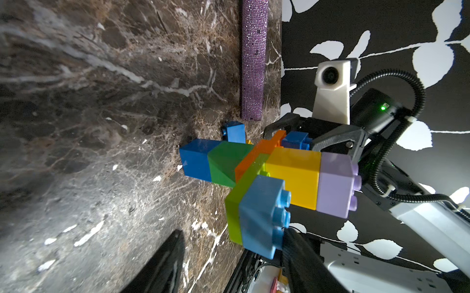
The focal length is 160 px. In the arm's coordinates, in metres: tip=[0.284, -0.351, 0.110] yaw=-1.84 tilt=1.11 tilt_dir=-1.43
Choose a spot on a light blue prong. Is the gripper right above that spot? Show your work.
Light blue prong: pixel (262, 215)
Spot straight below the gripper: (133, 200)
Gap right in the picture ≈ 0.002 m
Gap up in the picture ≈ 0.014 m, ignoring height (the point only appears below the landing spot because of the viewpoint)
Picture right, in the arm's axes = (cos(yaw), sin(yaw)) = (cos(-1.84), sin(-1.84)) = (-0.266, -0.964)
Picture up, in the arm's axes = (-sin(yaw), cos(yaw)) = (0.964, -0.266)
Move = gap right * picture right + gap up * picture up = 0.002 * (-0.266, -0.964) + 0.014 * (0.964, -0.266) = (0.013, -0.006) m
New position = tip + move = (0.284, -0.351) + (0.013, -0.006) = (0.297, -0.357) m
Length of the move = sqrt(0.013^2 + (-0.006)^2) = 0.014 m
Lined up (within 0.02 m)? 0.014 < 0.02, so yes
